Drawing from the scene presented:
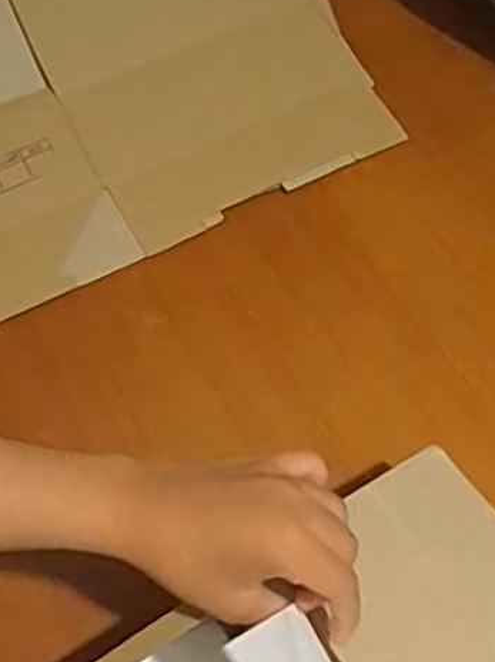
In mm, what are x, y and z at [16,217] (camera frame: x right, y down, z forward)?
(-194, -95, 677)

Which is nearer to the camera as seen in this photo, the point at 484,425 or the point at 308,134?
the point at 484,425

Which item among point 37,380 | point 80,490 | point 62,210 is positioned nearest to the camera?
point 80,490

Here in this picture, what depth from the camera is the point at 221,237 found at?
684mm

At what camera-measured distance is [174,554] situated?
1.289ft

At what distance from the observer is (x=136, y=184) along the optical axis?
0.70 meters

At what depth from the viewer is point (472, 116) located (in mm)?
753

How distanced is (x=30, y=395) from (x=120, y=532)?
24.4 cm

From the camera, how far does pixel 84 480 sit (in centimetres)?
40.1

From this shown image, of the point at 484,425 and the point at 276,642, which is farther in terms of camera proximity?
the point at 484,425

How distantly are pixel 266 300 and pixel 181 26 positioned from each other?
28.2 centimetres

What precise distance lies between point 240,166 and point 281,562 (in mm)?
404

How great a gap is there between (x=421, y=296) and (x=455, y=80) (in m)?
0.25

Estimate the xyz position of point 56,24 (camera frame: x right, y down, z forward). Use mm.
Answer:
(-173, -278, 716)

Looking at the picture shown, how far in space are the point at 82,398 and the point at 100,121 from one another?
25.7cm

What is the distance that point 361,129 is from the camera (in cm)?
73.4

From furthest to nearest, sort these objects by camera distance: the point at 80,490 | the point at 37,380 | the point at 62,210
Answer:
the point at 62,210 > the point at 37,380 > the point at 80,490

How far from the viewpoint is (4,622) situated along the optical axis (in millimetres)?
530

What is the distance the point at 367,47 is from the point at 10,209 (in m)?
0.39

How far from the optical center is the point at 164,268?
0.67 metres

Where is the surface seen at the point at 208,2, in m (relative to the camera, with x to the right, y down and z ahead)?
(-0.035, -0.310, 0.751)

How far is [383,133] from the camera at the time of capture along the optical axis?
0.74m

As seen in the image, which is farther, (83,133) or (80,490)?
(83,133)
